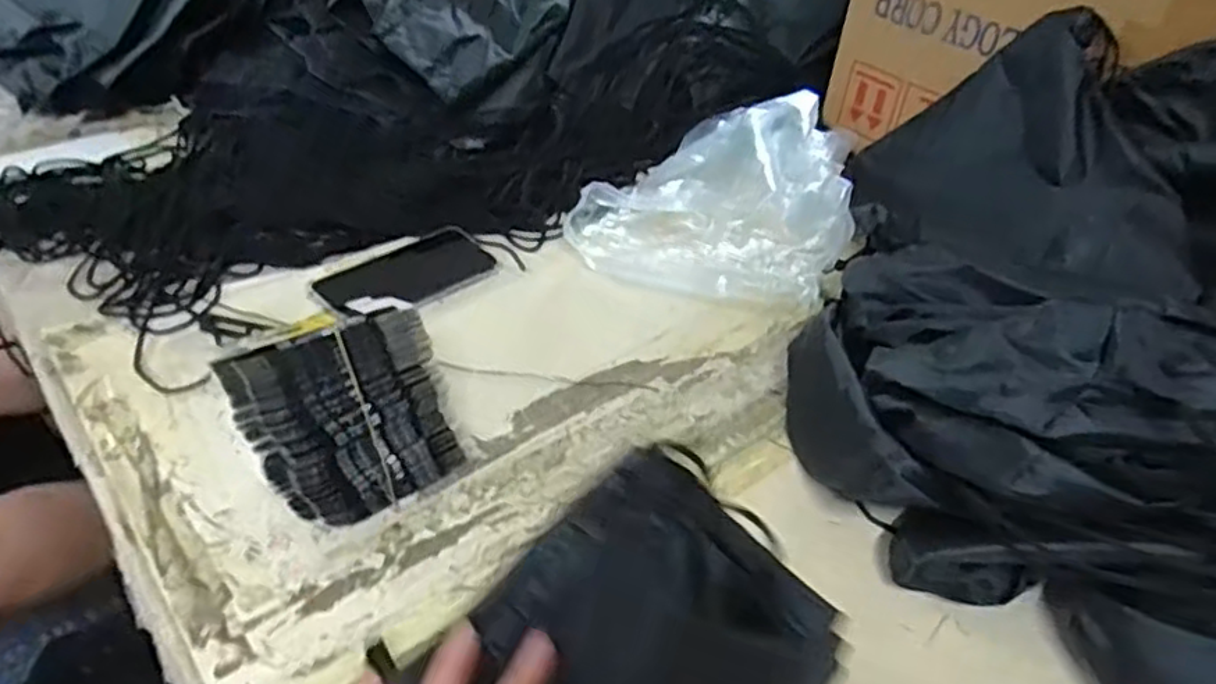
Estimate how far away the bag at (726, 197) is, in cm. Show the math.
Edge pixels: (562, 223), (854, 223)
Physical size: about 28.5 cm
Apparent size = 854 - 562 = 292 px
Focal length: about 850 px
Distance = focal length * physical size / apparent size = 850 * 28.5 / 292 = 83.0 cm
